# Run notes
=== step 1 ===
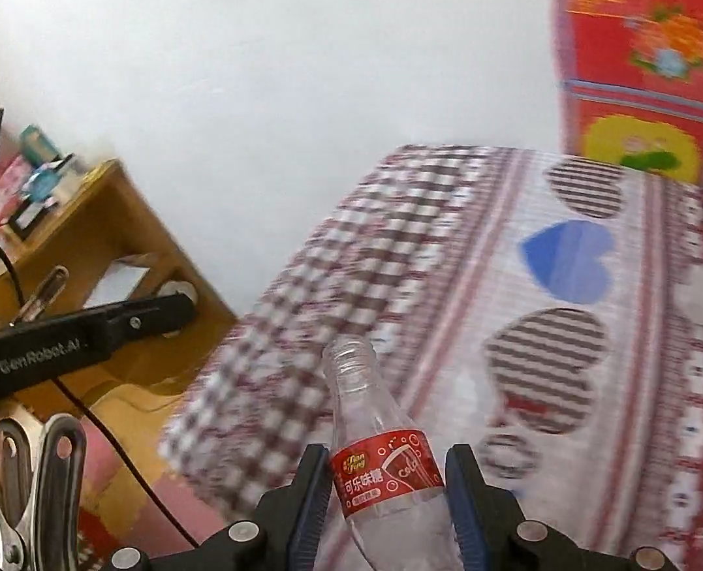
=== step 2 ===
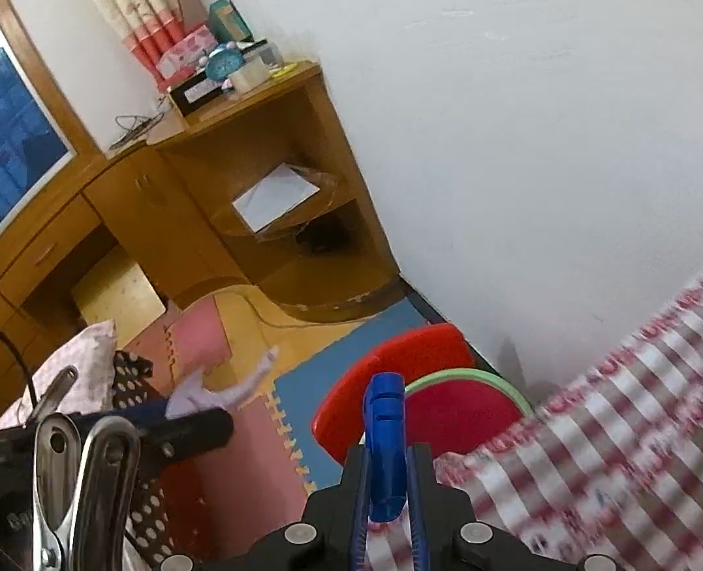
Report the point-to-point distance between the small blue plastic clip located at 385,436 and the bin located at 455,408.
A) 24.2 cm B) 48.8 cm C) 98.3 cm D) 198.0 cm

B

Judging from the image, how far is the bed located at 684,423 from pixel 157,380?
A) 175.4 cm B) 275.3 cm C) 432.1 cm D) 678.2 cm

A

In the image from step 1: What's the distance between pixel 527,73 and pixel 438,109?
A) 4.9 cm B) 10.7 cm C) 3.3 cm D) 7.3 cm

B

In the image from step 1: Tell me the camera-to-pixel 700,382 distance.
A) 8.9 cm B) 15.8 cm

B

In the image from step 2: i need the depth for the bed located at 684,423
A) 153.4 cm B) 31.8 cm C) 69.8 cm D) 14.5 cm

D

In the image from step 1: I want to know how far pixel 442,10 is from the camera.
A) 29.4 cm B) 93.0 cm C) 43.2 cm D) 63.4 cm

A

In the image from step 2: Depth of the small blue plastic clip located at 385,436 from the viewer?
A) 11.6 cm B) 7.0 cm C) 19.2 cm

A

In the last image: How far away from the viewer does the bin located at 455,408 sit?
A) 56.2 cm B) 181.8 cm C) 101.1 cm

A

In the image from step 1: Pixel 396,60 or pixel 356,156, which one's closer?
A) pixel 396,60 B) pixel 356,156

A

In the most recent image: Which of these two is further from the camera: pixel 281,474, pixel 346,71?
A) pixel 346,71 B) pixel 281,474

B

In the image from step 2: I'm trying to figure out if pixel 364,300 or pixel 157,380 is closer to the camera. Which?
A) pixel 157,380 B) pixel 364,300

B

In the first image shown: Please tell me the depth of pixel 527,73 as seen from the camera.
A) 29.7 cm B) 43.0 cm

A

